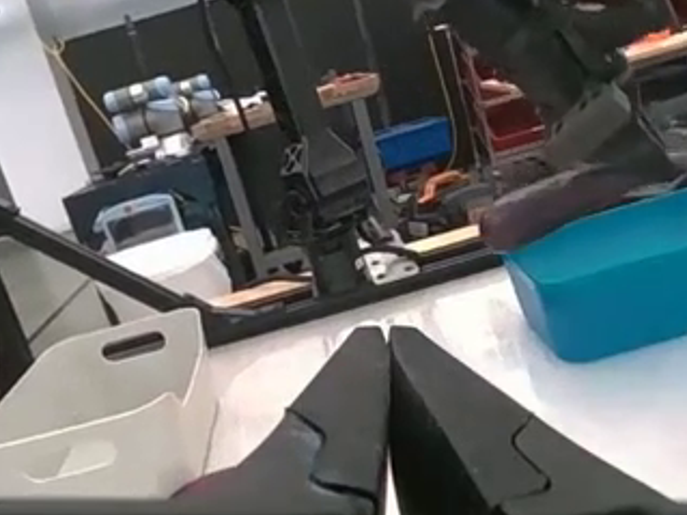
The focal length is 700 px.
depth of the point at (354,186) ... 0.7 meters.
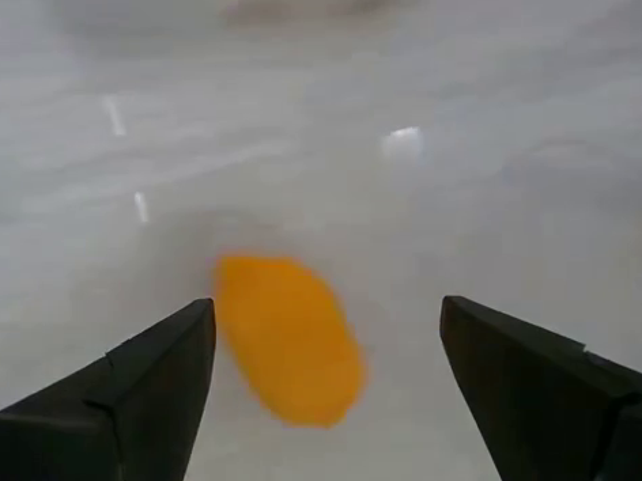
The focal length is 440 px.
depth of the point at (408,451) ... 0.2 meters.
